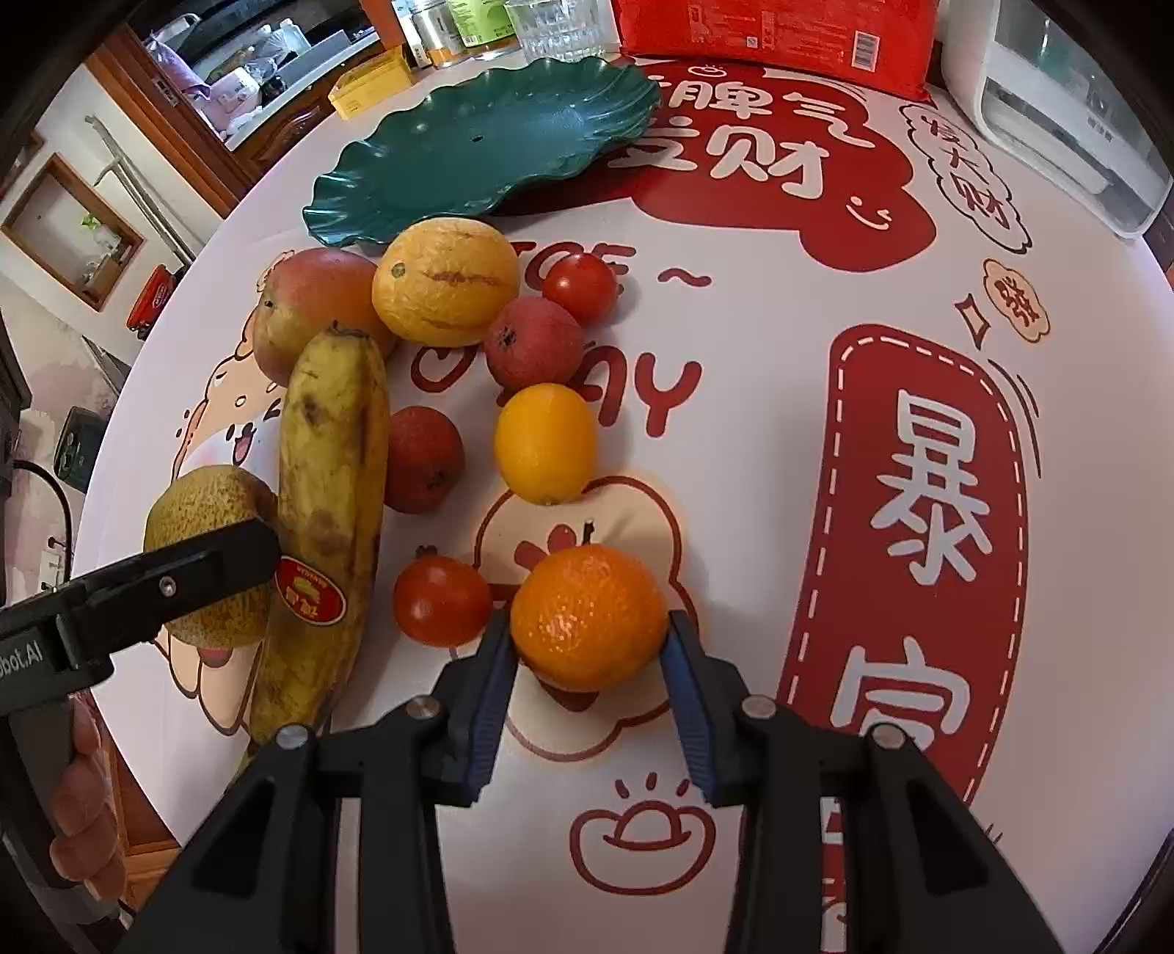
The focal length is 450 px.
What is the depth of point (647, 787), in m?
0.115
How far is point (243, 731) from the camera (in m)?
0.143
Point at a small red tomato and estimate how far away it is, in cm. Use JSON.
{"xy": [580, 282], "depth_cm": 14.3}
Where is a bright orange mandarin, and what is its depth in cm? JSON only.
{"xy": [588, 617], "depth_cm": 9.8}
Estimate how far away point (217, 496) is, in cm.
10.8
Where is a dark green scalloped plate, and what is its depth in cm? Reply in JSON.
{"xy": [491, 133], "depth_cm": 21.7}
